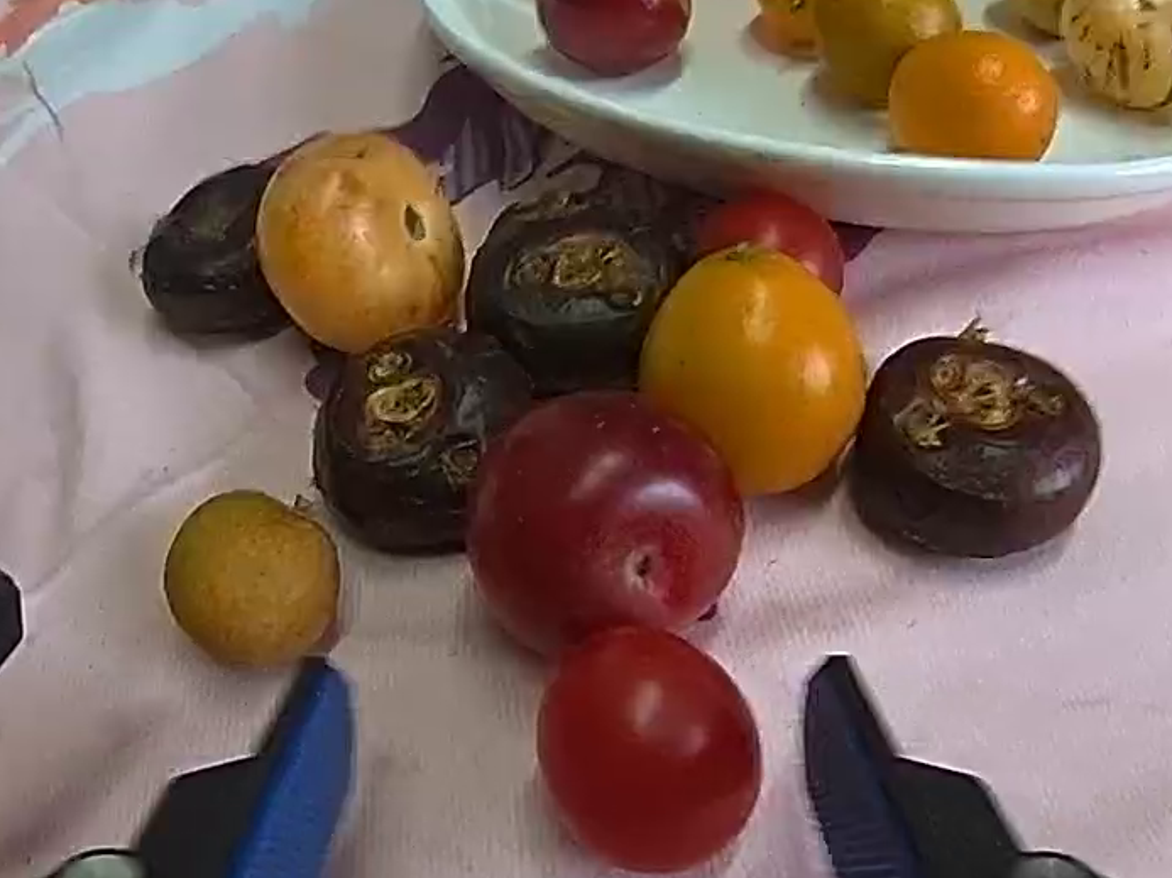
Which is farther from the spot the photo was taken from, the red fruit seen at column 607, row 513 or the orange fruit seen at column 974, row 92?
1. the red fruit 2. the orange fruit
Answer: 2
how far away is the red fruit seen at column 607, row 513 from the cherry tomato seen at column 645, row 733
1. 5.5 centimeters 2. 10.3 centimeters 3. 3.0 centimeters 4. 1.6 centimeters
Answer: 3
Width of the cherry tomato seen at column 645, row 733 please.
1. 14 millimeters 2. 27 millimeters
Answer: 2
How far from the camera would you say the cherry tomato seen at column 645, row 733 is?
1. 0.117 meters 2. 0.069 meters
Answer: 1
